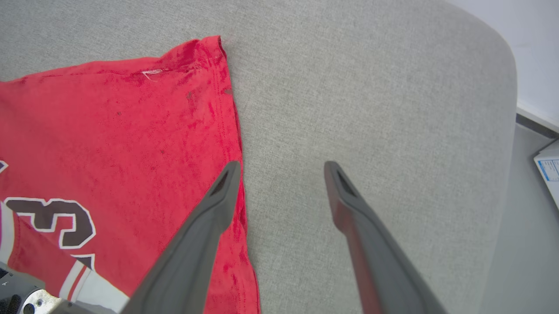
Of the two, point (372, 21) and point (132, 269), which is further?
point (372, 21)

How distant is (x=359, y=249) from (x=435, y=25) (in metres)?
0.331

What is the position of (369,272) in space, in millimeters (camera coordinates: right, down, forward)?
(26, 34, 61)

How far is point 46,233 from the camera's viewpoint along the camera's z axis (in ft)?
0.605

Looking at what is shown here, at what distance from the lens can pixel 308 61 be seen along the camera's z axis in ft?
0.773

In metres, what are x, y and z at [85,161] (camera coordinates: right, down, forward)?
(-0.186, 0.007, 0.201)

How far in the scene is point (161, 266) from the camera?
2.30 inches

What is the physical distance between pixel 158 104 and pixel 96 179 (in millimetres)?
92

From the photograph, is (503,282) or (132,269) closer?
(132,269)

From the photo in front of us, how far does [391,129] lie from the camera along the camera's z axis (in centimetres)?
23.3

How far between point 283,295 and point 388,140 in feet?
0.635

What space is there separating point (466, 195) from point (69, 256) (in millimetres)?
415

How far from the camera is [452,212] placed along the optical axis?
228 mm

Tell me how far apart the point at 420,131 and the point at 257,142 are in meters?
0.182

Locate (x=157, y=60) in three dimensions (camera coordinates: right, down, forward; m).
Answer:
(-0.124, -0.096, 0.217)

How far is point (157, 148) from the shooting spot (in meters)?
0.208

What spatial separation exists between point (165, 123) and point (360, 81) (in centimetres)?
21.0

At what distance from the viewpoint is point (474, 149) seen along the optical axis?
0.794ft

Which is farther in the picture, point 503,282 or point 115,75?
point 503,282

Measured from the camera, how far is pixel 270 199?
21.4 centimetres

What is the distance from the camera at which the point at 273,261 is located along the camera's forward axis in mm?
211
